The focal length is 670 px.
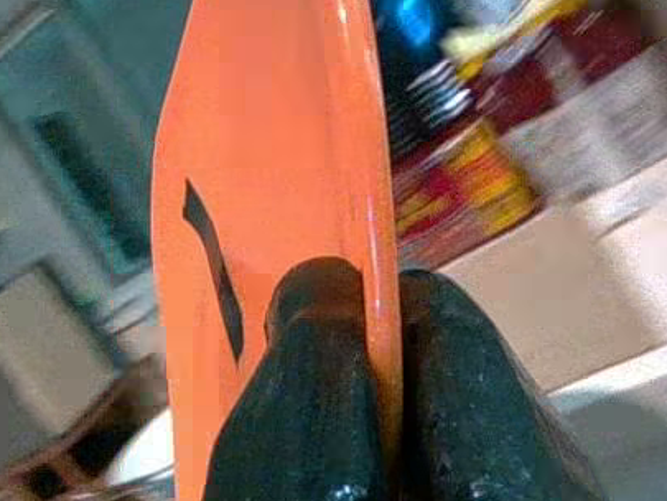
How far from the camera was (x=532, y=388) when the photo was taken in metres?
0.069

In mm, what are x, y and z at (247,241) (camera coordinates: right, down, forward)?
(-21, -2, 159)

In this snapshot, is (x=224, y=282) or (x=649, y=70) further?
(x=649, y=70)

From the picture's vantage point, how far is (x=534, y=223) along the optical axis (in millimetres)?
692

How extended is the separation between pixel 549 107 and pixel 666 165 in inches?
4.60

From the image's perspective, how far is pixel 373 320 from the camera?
7.1 cm

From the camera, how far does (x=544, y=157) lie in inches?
26.01

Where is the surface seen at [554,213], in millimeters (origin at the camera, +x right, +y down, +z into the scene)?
(223, -37, 680)

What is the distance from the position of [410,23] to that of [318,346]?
86.3cm

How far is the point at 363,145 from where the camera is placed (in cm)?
7.3

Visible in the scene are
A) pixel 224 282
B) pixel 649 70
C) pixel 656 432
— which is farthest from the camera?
pixel 649 70

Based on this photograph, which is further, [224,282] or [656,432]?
[656,432]

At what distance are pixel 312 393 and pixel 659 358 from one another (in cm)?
35.2

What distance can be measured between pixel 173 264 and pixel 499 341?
6.72 inches

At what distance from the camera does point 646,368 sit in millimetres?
362

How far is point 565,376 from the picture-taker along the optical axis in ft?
1.319

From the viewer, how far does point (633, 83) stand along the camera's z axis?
61.6 cm

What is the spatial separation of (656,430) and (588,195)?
1.137 ft

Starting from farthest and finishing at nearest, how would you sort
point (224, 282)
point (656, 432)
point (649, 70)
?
point (649, 70) → point (656, 432) → point (224, 282)

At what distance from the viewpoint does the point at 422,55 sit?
0.879 metres

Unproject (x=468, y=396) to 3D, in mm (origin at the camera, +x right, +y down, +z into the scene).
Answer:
(13, 14, 64)

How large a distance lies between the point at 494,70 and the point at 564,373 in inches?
14.72
